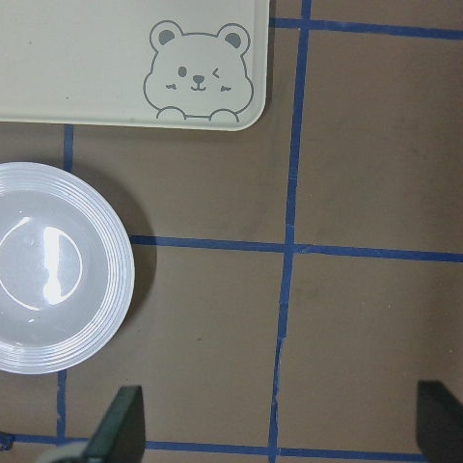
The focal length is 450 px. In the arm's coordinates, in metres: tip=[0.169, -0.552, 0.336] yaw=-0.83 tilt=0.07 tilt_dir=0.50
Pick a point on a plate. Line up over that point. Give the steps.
Plate: at (35, 267)
Going straight down, the gripper lands at: (251, 271)
Error right in the image ≈ -0.235 m
Error up in the image ≈ 0.011 m
Image right, in the arm's axes = (cos(yaw), sin(yaw)) = (cos(-0.83), sin(-0.83)) = (0.675, -0.738)
Image up, in the arm's axes = (-sin(yaw), cos(yaw)) = (0.738, 0.675)
Move = error right × image right + error up × image up = -0.235 × (0.675, -0.738) + 0.011 × (0.738, 0.675) = (-0.151, 0.181) m
Target = tip + move = (0.169, -0.552) + (-0.151, 0.181) = (0.018, -0.371) m
Distance to move = √((-0.151)² + 0.181²) = 0.236 m
Lined up to begin with (within 0.02 m)? 0.236 ≥ 0.02, so no
